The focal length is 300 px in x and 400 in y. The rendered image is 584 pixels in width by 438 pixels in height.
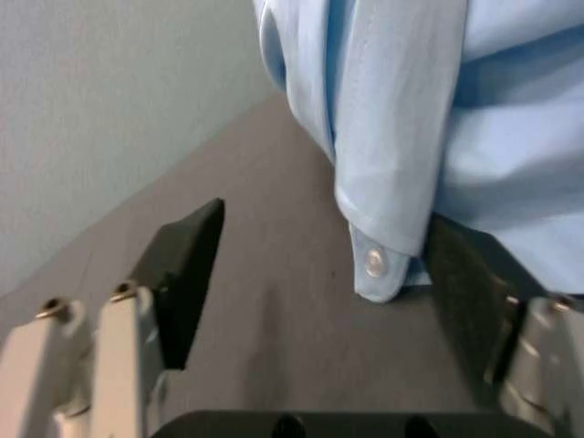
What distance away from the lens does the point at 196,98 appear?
496mm

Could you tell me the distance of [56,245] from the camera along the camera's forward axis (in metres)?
0.490

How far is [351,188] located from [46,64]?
0.506 metres

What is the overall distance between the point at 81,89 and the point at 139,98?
79 millimetres

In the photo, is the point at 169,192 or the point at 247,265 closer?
the point at 247,265

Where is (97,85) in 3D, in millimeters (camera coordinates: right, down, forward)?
(-292, -158, 448)

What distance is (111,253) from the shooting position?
34.5cm

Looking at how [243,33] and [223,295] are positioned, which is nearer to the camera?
[223,295]

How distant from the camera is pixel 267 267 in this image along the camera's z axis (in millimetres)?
182

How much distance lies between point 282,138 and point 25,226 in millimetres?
448

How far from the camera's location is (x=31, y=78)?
16.68 inches

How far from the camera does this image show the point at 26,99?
0.429 metres

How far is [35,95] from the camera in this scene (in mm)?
430

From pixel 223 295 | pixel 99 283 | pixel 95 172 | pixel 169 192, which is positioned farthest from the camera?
pixel 95 172

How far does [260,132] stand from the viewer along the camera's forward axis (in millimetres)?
374

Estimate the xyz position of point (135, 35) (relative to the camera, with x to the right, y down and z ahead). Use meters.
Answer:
(-0.232, -0.214, 0.446)

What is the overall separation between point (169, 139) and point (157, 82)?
0.226ft
